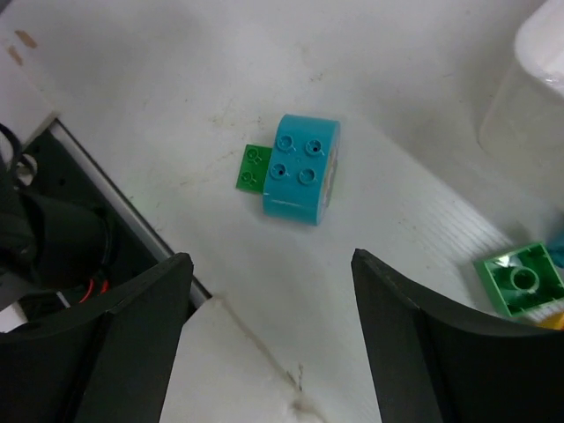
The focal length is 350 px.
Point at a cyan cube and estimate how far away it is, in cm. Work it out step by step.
Pixel: (302, 165)
Edges: (291, 218), (312, 118)
Size in the image = sqrt((312 - 291)^2 + (218 - 118)^2) = 102 px
True size: about 5.7 cm
Depth = focal length * true size / size in the image = 350 * 5.7 / 102 = 19.6 cm
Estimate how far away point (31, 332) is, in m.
0.068
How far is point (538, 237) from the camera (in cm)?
19.8
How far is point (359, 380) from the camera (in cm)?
20.8
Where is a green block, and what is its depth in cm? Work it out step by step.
Pixel: (522, 281)
Edges: (509, 251), (532, 309)
Size in the image = sqrt((532 - 509)^2 + (309 - 251)^2) = 62 px
True size: about 3.1 cm
Depth = focal length * true size / size in the image = 350 * 3.1 / 62 = 17.5 cm
